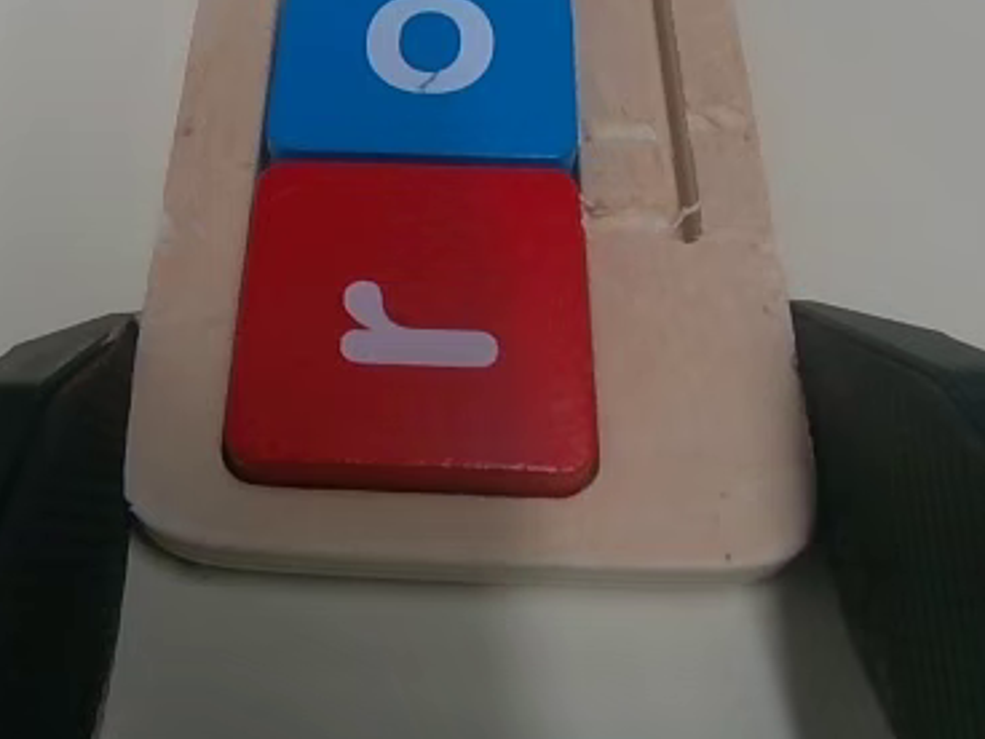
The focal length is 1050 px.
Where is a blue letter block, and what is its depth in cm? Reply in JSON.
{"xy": [421, 44], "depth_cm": 11.3}
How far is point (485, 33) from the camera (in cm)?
11.4
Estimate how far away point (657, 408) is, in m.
0.096
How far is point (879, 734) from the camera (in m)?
0.093
